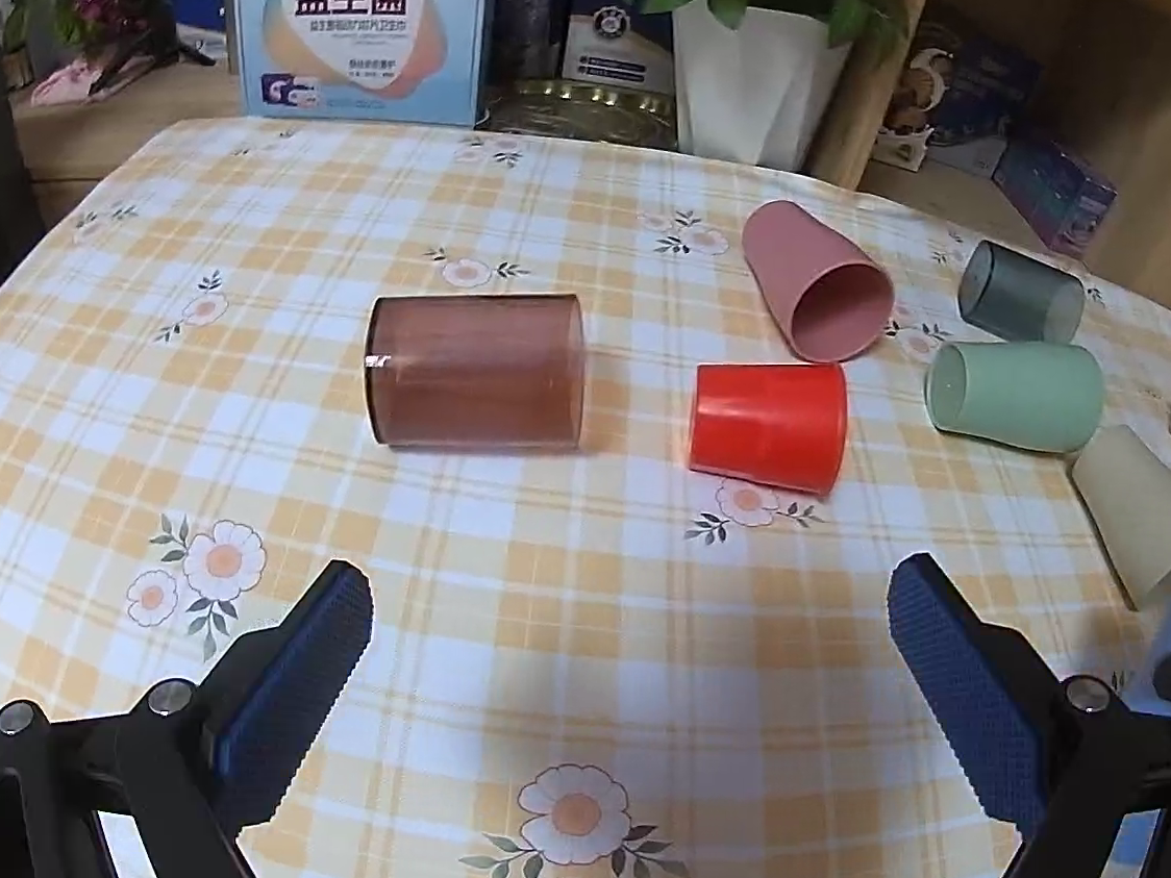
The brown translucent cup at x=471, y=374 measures 91 mm across.
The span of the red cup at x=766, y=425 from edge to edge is 69 mm.
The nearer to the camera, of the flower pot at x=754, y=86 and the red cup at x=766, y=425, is the red cup.
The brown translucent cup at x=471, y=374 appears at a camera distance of 256 mm.
